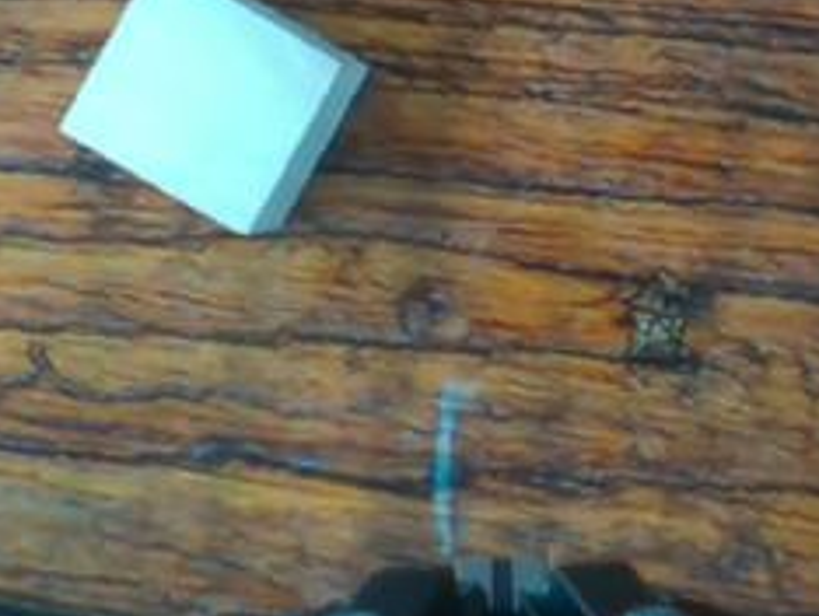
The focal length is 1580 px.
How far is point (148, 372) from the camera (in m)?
0.41
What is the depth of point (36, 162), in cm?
41.6
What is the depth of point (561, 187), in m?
0.41
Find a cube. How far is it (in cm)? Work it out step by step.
Location: (218, 92)
Edges: (162, 191), (265, 8)
Apparent span = sqrt((265 - 162)**2 + (191 - 8)**2) = 210 px
Real span ~ 4.9 cm
Distance from the camera = focal length * real span / apparent span = 1580 * 4.9 / 210 = 36.9 cm
